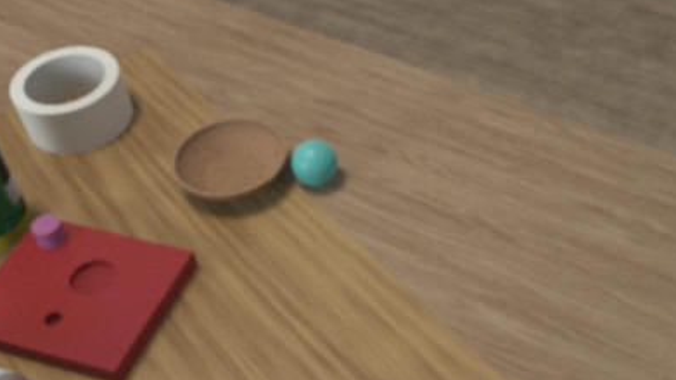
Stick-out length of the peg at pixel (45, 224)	1.7 centimeters
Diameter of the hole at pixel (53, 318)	1.4 centimeters
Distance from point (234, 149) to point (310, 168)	9.7 centimeters
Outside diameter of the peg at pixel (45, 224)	2.3 centimeters
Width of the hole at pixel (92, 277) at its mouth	3.7 centimeters
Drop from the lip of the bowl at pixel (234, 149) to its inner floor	2.2 centimeters
